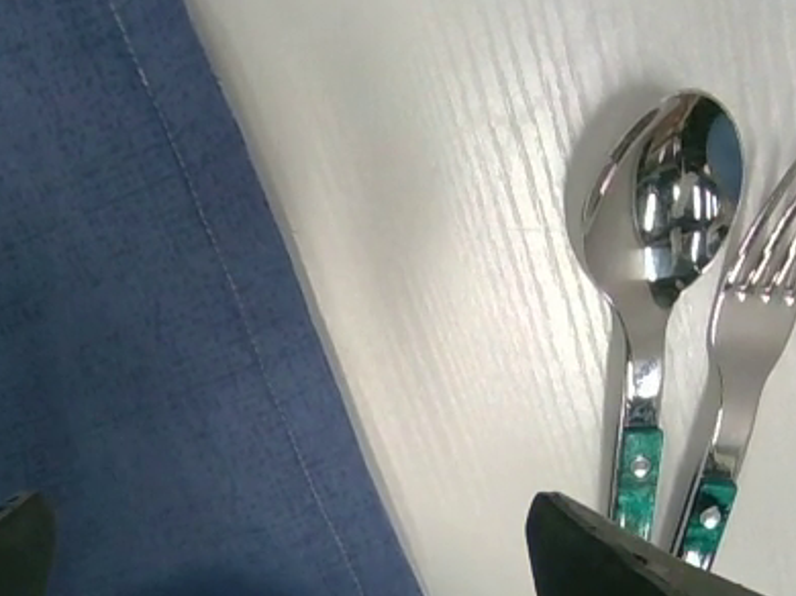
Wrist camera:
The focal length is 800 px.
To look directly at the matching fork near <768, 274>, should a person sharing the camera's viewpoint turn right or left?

right

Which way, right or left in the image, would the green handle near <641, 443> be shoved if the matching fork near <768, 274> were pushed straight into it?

left

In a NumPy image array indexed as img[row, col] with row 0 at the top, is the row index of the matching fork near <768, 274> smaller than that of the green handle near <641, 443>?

yes

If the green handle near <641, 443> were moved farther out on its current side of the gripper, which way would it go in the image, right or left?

right

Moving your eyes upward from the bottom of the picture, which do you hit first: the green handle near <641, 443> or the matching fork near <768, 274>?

the green handle

